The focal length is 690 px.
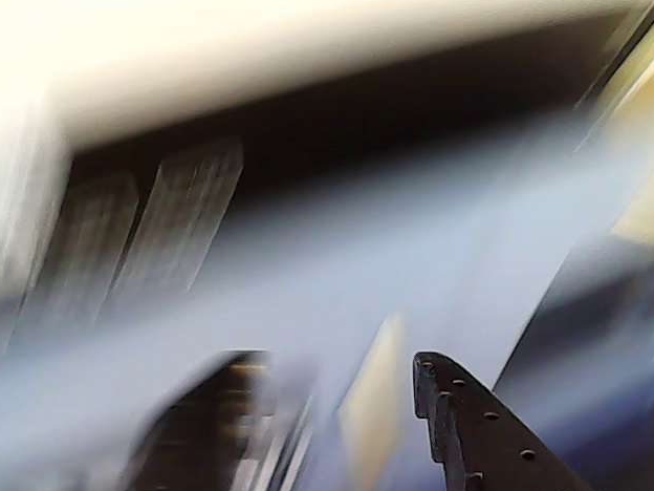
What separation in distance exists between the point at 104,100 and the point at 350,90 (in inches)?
2.96

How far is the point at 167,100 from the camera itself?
193 mm

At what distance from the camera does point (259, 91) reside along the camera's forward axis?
20.3 cm

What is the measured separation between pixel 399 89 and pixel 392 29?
0.022 metres

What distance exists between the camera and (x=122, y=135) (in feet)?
0.637

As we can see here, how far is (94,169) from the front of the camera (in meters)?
0.197

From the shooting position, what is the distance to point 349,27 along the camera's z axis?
0.667ft

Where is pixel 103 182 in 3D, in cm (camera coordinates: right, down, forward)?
(-6.5, -1.8, 20.0)

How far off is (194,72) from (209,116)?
0.048ft

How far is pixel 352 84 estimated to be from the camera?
21.5 cm

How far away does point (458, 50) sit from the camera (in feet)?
0.735

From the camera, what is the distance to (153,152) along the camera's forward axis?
0.201 metres

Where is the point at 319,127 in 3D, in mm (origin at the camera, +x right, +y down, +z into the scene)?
(-3, -38, 220)

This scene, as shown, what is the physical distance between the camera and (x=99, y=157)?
0.640 feet

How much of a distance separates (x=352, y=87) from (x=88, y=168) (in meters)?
0.084

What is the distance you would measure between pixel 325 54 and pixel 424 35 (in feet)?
0.113

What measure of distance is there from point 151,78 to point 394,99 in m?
0.080

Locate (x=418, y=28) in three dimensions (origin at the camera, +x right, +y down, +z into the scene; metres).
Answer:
(0.029, -0.068, 0.213)
